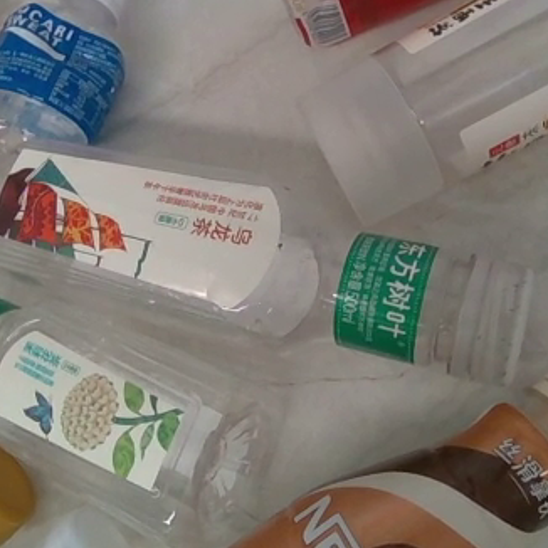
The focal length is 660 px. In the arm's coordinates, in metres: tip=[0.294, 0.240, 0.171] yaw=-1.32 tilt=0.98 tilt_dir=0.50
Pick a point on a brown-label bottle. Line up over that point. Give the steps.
Brown-label bottle: at (377, 538)
Where the gripper would land: (383, 498)
Offset right in the picture ≈ -0.002 m
Offset up in the picture ≈ -0.011 m
Picture right, in the arm's axes = (cos(yaw), sin(yaw)) = (cos(-1.32), sin(-1.32)) = (0.248, -0.969)
Picture up, in the arm's axes = (-sin(yaw), cos(yaw)) = (0.969, 0.248)
Move = offset right * picture right + offset up * picture up = -0.002 * (0.248, -0.969) + (-0.011) * (0.969, 0.248) = (-0.011, -0.001) m
Target = tip + move = (0.294, 0.240) + (-0.011, -0.001) = (0.283, 0.239) m
Length of the move = sqrt((-0.011)^2 + (-0.001)^2) = 0.011 m
Lined up before the move (within 0.02 m)? 0.011 < 0.02, so yes
